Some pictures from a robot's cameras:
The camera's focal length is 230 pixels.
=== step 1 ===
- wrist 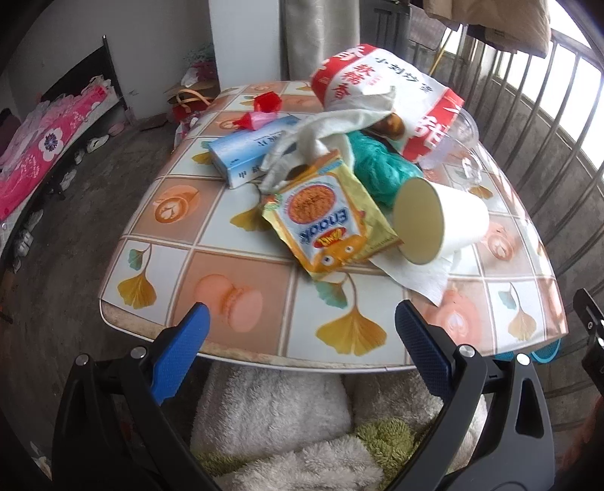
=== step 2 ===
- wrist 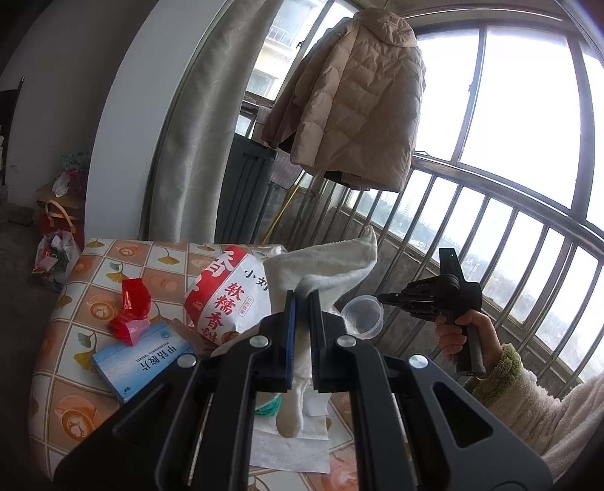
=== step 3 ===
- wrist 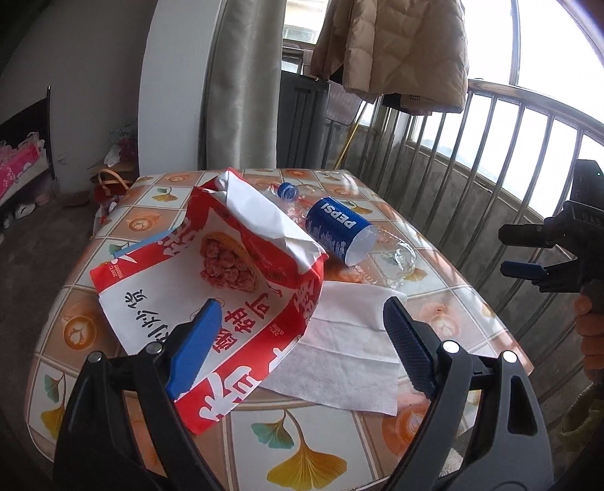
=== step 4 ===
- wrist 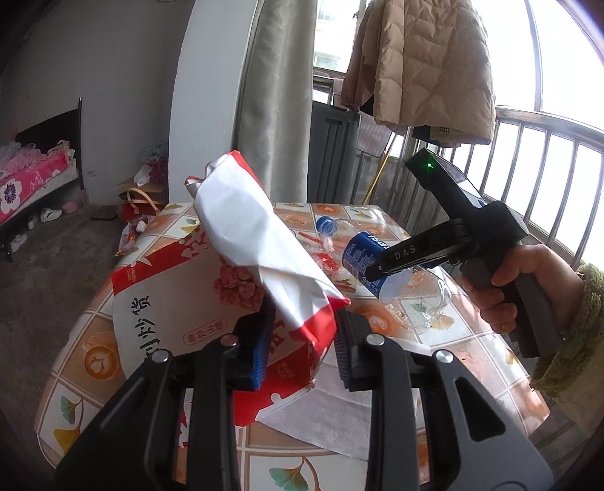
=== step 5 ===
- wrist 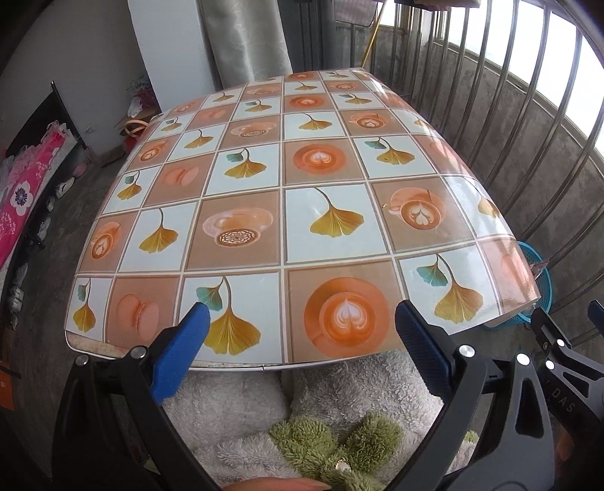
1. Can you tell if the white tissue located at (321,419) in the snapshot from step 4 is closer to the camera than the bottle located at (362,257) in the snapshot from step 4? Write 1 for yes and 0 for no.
1
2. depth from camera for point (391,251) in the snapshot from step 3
That's 353 mm.
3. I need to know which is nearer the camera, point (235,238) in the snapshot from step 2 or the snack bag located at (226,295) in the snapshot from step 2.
The snack bag located at (226,295) in the snapshot from step 2 sits closer.
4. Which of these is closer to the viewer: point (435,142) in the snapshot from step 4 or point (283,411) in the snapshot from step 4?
Point (283,411) in the snapshot from step 4 sits closer.
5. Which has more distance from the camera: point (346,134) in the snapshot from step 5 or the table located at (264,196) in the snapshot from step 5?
I'd go with point (346,134) in the snapshot from step 5.
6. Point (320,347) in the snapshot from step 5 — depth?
158 mm.
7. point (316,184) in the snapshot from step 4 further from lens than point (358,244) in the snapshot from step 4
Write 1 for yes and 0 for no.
1
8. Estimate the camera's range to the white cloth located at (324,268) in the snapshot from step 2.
It's roughly 157 mm from the lens.
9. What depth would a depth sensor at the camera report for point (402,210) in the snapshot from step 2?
Point (402,210) in the snapshot from step 2 sits about 1132 mm away.
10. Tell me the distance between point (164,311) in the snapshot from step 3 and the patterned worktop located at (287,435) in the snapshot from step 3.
The distance is about 136 mm.
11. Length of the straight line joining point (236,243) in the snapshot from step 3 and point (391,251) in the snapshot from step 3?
About 251 mm apart.
